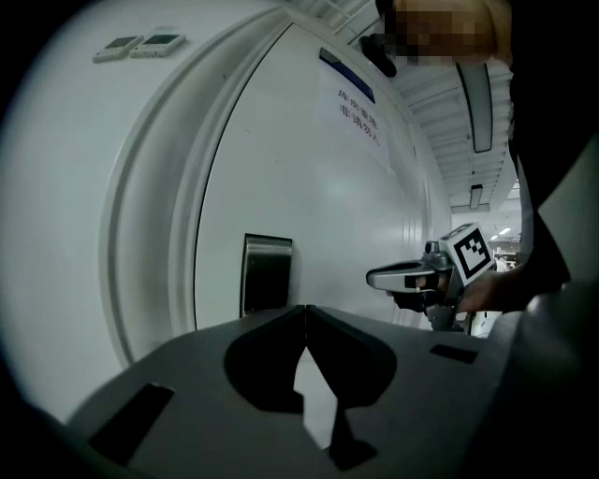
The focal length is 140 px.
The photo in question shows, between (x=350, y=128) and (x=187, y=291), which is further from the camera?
(x=350, y=128)

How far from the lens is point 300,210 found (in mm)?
224

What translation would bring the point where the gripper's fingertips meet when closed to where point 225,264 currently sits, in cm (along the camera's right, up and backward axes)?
(-10.4, 2.0, -5.5)

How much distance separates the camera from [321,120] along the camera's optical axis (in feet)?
0.817

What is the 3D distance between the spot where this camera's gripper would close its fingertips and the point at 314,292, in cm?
13.6

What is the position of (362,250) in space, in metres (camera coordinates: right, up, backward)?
(0.143, -0.029, -0.311)

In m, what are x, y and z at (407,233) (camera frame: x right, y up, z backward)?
(0.413, 0.017, -0.471)

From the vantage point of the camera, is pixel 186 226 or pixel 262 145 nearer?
pixel 186 226

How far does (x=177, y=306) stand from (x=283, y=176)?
0.228 metres

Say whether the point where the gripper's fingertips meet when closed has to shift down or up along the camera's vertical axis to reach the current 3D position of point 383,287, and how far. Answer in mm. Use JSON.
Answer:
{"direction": "down", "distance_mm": 25}

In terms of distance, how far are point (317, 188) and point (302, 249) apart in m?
0.111

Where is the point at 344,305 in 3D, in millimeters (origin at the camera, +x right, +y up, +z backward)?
(95, -147, -282)

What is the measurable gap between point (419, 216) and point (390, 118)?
0.499m

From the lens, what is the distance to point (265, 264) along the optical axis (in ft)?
0.606

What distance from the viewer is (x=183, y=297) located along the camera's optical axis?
0.439ft

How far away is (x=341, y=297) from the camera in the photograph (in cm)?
27.5

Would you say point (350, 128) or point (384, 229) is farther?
point (384, 229)

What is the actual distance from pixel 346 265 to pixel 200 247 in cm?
25.7

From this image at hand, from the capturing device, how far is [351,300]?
293mm

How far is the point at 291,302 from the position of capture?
0.706ft

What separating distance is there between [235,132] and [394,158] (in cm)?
54.4

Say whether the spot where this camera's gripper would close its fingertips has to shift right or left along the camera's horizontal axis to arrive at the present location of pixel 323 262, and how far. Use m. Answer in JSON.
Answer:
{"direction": "right", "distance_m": 0.032}

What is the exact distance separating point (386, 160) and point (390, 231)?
237 mm

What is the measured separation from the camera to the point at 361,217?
1.011 ft

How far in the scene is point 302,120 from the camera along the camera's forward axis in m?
0.225

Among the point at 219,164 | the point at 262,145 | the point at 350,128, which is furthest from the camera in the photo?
the point at 350,128

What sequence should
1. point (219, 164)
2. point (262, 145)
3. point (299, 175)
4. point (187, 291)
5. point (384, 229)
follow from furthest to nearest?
point (384, 229) > point (299, 175) > point (262, 145) > point (219, 164) > point (187, 291)
